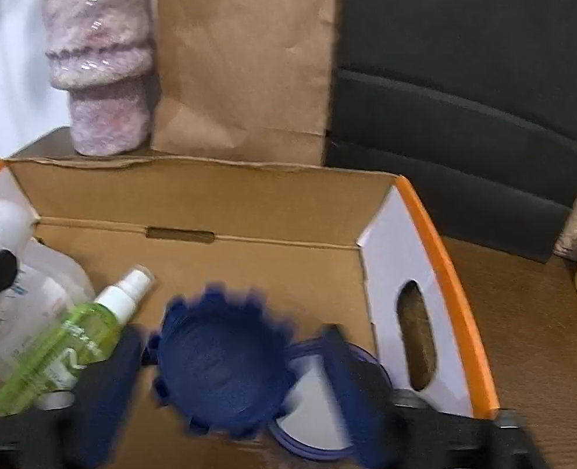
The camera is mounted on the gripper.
> Camera distance of the spot at column 341, row 160?
~12.1 inches
> Is the spot at column 221, row 330 nearer to the point the photo was taken from than the spot at column 102, row 287? Write 1 for yes and 0 for no.
1
> Which would the camera see as farther away: the spot at column 260, row 468 or the spot at column 368, row 297?
the spot at column 368, row 297
> Identify whichever of the spot at column 411, row 256 and the spot at column 413, row 178 lies farther from the camera.
the spot at column 413, row 178
> Please estimate how far the spot at column 411, row 256 lies from the spot at column 413, row 178.
~4.7 inches
